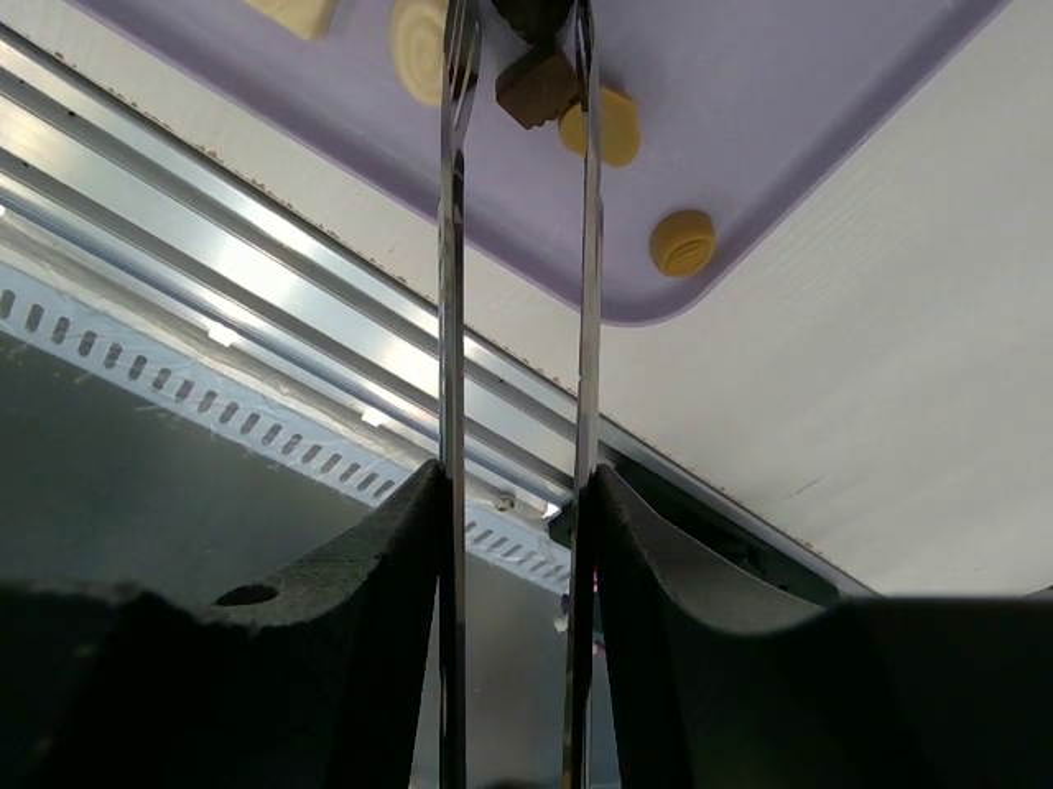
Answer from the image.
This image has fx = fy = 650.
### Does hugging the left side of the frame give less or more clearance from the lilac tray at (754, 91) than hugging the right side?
more

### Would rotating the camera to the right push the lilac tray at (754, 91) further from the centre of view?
no

